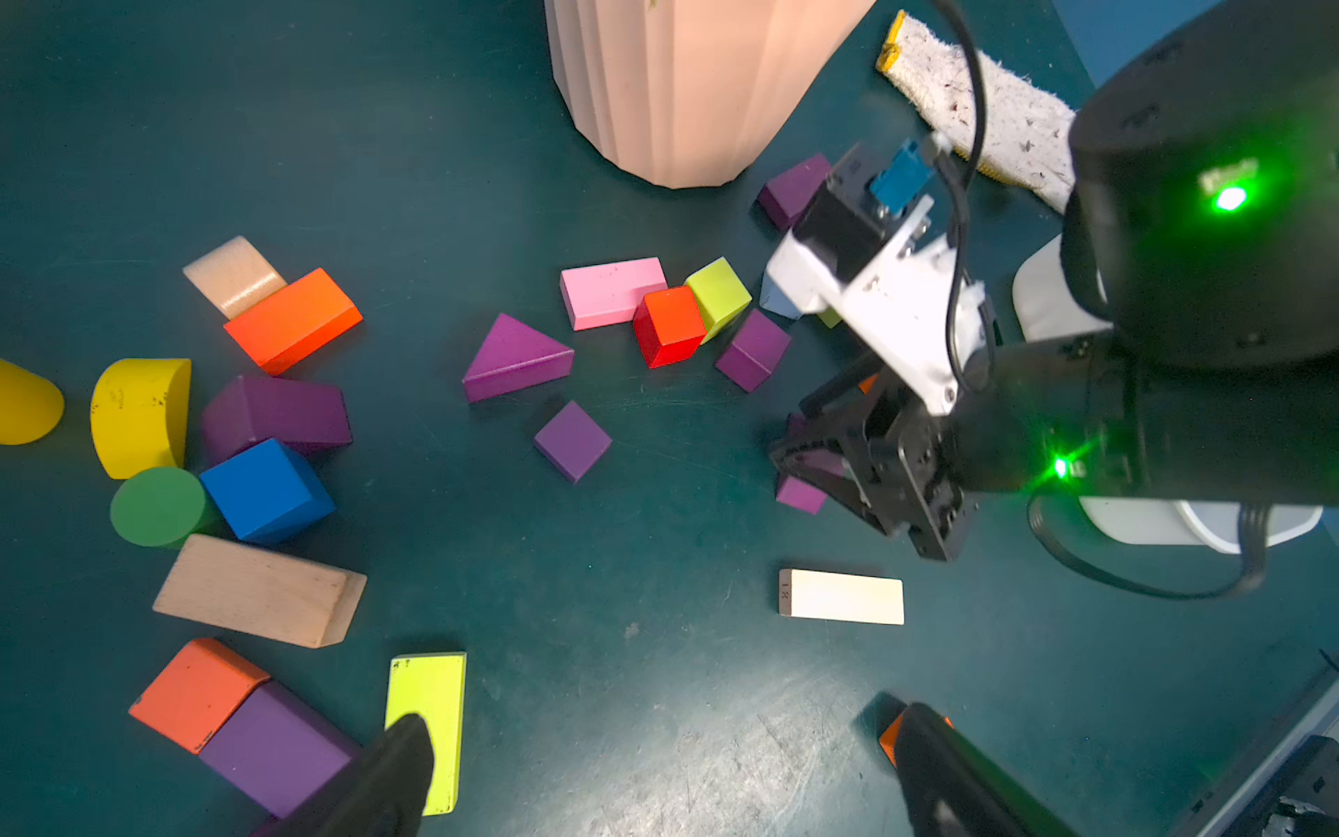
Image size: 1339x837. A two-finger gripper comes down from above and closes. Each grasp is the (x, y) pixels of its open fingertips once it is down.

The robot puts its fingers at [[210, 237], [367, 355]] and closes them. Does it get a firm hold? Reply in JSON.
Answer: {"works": true}

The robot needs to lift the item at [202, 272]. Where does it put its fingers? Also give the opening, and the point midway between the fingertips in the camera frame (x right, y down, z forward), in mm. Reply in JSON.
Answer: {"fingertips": [[208, 348], [344, 262]], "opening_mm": 70, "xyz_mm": [-187, -70, 230]}

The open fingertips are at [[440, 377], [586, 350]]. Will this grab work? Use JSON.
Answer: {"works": true}

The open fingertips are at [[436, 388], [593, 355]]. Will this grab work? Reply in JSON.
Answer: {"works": true}

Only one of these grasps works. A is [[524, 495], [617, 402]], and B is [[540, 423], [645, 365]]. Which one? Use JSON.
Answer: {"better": "A", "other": "finger_hits_object"}

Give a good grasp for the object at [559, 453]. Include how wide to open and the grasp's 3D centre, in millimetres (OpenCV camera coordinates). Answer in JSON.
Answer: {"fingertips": [[536, 409], [607, 481]], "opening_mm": 53, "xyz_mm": [-48, -5, 255]}

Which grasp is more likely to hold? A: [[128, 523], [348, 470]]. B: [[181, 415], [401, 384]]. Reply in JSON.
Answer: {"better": "A", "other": "slips"}

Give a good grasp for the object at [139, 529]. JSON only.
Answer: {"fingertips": [[124, 553], [360, 502]]}

